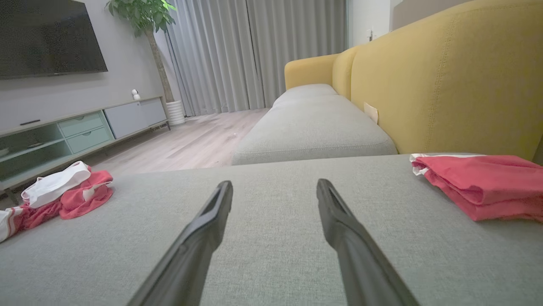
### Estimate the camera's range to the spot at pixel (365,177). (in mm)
367 millimeters from the camera.

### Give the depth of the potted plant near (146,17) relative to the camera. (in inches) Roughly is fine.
110 inches from the camera.

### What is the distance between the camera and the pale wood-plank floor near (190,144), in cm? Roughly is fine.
Roughly 223 centimeters.

